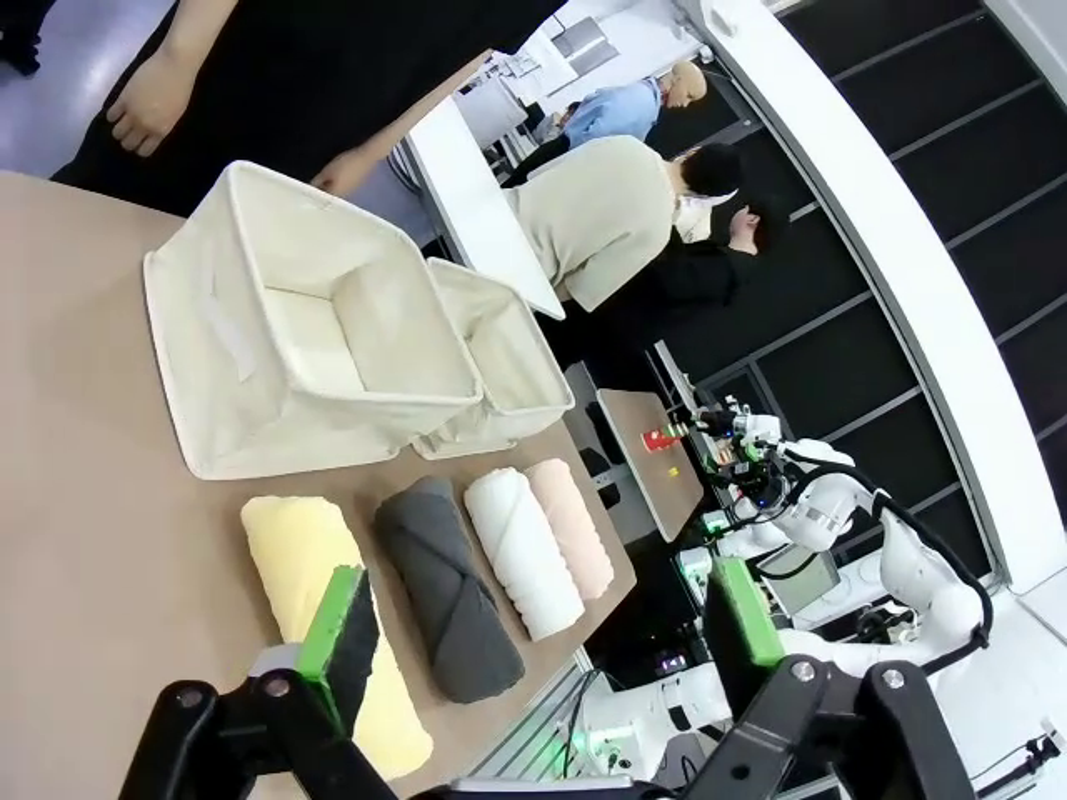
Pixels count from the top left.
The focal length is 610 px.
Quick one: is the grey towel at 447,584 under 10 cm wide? Yep
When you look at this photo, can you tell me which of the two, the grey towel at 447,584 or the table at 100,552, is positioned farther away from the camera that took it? The grey towel, by depth.
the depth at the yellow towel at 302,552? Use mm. It's roughly 398 mm from the lens.
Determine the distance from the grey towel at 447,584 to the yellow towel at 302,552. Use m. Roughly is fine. Somewhere around 0.16 m.
